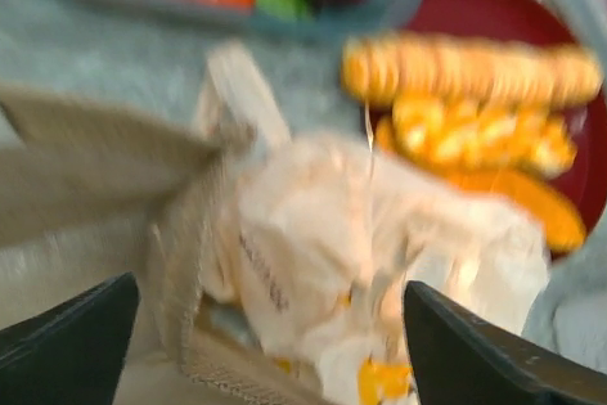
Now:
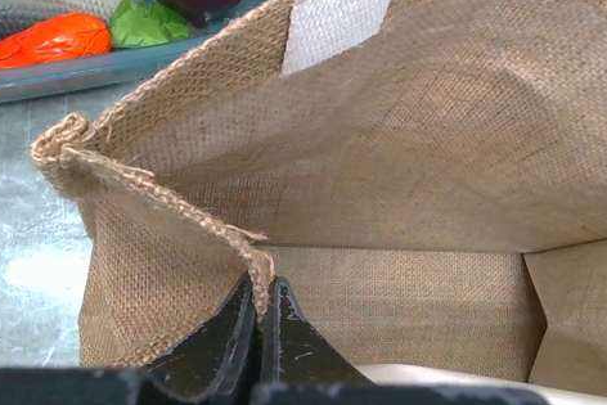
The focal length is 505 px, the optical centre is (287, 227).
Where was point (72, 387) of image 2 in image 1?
on the gripper
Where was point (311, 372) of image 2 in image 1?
on the gripper
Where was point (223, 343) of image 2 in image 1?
on the gripper
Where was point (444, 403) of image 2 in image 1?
on the gripper
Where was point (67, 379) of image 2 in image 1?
on the gripper
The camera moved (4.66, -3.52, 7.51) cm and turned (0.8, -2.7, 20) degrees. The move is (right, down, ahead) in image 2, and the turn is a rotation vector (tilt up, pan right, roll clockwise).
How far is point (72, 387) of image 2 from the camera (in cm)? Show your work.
Match in image 1: it moves with the camera, so can't triangulate
Estimated depth ≈ 3.4 cm
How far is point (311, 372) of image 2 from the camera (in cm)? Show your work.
Match in image 1: it moves with the camera, so can't triangulate
Estimated depth ≈ 8.0 cm
